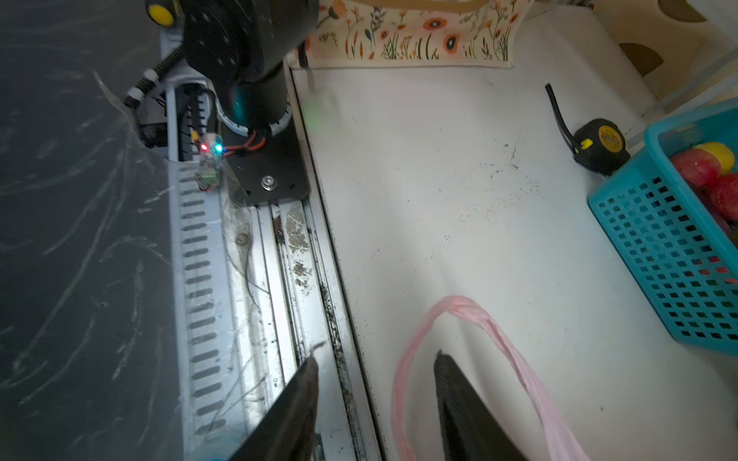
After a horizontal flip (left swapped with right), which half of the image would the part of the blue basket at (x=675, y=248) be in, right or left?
left

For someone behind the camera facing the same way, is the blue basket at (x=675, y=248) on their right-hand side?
yes

